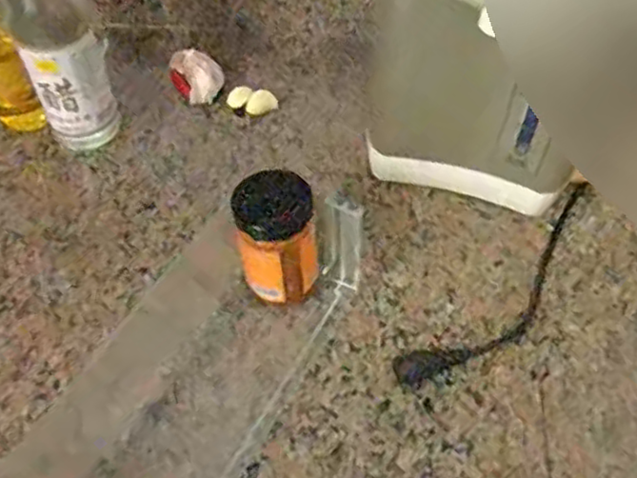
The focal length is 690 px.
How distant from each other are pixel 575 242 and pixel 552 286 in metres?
0.054

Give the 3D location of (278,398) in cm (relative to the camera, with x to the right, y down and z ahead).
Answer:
(-3.0, 12.0, 51.4)

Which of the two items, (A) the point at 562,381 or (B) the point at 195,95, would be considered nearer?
(A) the point at 562,381

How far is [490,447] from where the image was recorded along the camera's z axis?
49.6 cm

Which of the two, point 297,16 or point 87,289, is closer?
point 87,289

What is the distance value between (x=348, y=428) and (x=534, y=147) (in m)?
0.262

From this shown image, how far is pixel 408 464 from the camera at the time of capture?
49.1 centimetres

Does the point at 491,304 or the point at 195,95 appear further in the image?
the point at 195,95

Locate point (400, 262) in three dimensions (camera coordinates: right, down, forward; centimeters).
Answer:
(6.9, 2.0, 58.6)

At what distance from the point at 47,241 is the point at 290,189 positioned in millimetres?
248

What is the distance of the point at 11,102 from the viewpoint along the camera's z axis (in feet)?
2.145

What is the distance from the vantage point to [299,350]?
537mm

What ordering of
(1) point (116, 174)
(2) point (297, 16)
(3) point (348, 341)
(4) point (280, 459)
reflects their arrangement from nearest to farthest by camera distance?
(4) point (280, 459), (3) point (348, 341), (1) point (116, 174), (2) point (297, 16)

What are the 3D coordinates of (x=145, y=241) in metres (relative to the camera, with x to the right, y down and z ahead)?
(-0.154, 0.002, 0.605)

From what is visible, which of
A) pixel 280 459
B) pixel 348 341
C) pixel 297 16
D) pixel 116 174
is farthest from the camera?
pixel 297 16

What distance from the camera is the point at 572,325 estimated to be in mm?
553

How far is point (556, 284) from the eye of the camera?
0.575m

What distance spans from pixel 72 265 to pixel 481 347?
34.7cm

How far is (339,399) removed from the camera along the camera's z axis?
0.517 meters

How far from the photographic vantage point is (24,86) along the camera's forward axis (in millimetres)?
648

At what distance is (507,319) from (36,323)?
380 mm

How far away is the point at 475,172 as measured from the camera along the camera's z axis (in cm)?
61.1

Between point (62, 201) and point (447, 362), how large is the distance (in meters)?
0.373
